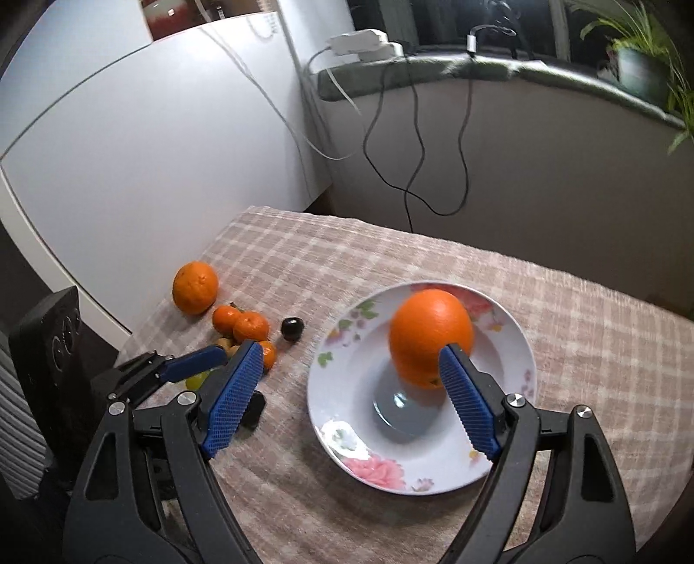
Question: between the surface at x=120, y=296 and the surface at x=566, y=384 which is further from camera
Answer: The surface at x=120, y=296

Question: between the surface at x=260, y=204 and the surface at x=179, y=202 which is further from camera
Answer: The surface at x=260, y=204

Question: between the surface at x=430, y=350 and the surface at x=272, y=291 which is further from camera
Answer: The surface at x=272, y=291

Question: Report the depth value at the surface at x=539, y=125.
Answer: 33.1 centimetres

Question: If you measured straight from the surface at x=260, y=204 to the surface at x=430, y=350 with a ruler, what would you get?
Answer: 50.2 centimetres

Question: how far is it the surface at x=566, y=384 to the surface at x=179, y=202
Answer: 58.6 centimetres

